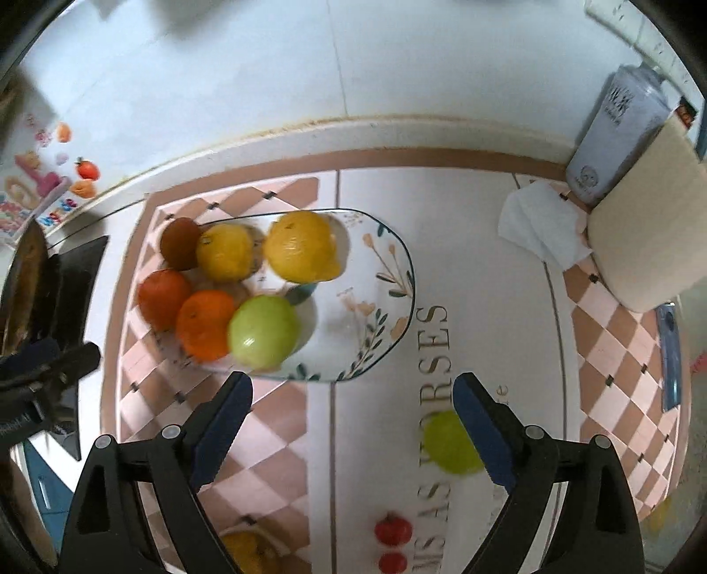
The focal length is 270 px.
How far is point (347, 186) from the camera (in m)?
0.294
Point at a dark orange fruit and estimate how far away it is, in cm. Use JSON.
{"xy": [163, 293], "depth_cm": 21.0}
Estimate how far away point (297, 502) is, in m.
0.192
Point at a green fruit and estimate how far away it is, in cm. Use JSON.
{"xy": [264, 330], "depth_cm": 18.7}
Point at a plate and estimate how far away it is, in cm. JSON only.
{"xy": [354, 317], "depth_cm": 23.5}
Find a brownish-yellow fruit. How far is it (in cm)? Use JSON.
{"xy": [180, 236], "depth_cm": 22.3}
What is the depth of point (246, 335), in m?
0.185
